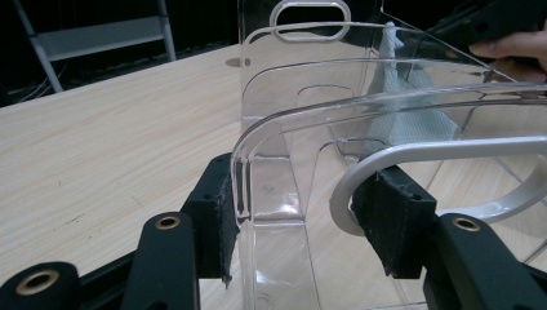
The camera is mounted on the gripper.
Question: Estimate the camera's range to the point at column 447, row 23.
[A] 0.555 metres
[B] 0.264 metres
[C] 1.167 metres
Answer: B

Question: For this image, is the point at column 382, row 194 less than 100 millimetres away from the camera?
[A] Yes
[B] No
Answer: A

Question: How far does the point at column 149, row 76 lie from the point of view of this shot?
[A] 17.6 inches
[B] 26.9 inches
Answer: A

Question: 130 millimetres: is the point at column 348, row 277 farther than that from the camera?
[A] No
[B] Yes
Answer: B

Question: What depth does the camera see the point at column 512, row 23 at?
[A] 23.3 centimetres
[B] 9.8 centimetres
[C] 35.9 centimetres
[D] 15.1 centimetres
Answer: A

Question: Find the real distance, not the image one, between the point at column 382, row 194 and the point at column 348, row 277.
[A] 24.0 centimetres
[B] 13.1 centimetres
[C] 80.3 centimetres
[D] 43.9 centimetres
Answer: B

